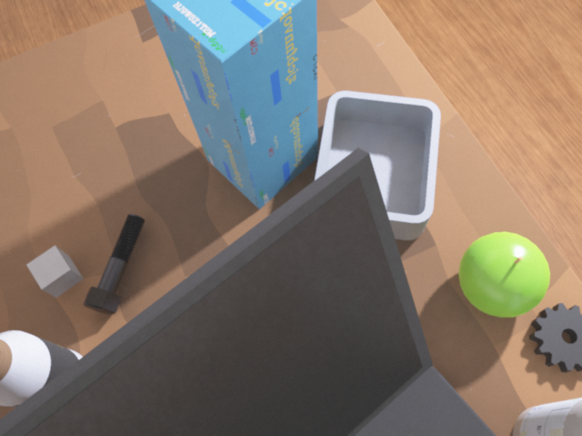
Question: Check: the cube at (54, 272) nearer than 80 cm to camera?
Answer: Yep

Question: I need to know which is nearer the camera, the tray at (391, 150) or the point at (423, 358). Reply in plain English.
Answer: It's the point at (423, 358).

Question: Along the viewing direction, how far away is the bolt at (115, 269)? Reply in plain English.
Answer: Close to 44.0 cm.

